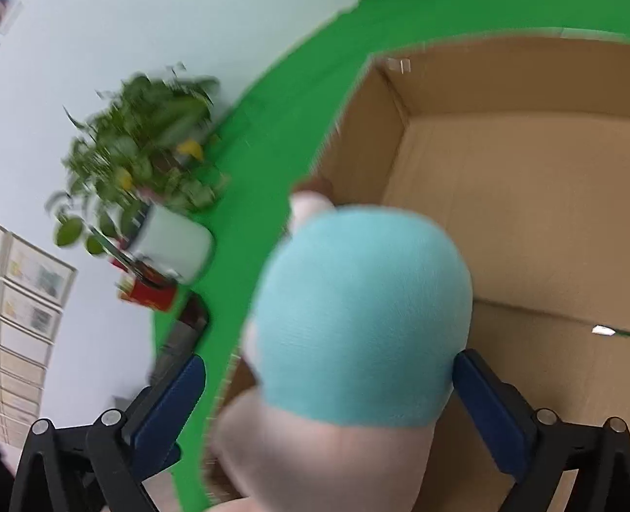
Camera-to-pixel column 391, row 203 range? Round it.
Roughly 26 centimeters
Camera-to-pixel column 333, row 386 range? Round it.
Roughly 11 centimeters
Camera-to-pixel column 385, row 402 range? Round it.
Roughly 11 centimeters
